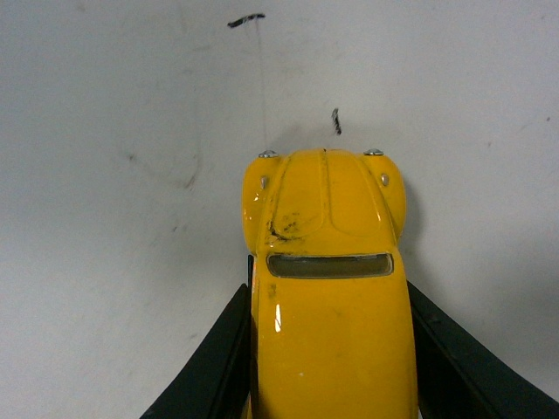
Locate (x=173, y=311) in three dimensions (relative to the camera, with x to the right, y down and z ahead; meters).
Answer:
(-0.033, 0.030, 0.108)

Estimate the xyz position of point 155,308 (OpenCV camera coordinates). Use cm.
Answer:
(-3.9, 3.0, 10.9)

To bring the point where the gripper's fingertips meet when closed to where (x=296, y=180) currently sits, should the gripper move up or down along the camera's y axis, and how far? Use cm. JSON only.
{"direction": "up", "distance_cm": 3.1}

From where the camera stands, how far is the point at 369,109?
0.124 meters

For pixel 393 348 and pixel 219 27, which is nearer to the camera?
pixel 393 348

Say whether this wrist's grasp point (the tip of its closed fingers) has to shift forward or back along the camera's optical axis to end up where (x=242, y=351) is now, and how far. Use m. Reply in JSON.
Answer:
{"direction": "back", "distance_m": 0.021}

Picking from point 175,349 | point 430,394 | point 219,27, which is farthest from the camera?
point 219,27

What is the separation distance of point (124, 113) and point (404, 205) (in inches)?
3.93

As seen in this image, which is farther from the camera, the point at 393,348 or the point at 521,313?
the point at 521,313

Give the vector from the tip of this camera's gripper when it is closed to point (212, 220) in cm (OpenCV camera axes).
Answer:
(-3.0, -2.0, 1.4)

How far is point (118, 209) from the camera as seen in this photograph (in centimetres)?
11.6

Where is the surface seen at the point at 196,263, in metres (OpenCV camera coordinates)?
(-0.027, 0.016, 0.111)

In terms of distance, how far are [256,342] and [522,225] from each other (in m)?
0.098

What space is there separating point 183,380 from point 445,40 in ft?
0.471

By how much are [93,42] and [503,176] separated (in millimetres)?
157

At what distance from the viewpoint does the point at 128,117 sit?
12.3 centimetres

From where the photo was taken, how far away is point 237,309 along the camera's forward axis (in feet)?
0.284

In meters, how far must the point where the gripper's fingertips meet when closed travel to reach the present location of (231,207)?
0.037

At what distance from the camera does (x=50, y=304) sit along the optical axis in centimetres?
11.0

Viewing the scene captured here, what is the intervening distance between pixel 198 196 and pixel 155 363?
54 mm

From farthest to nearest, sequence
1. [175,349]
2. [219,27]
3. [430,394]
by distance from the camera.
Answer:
[219,27] → [175,349] → [430,394]

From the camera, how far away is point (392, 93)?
0.126 metres

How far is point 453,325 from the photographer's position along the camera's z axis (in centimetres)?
7.5

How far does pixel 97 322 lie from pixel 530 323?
0.136 metres

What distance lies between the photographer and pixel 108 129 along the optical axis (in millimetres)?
122

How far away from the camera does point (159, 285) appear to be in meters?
0.110
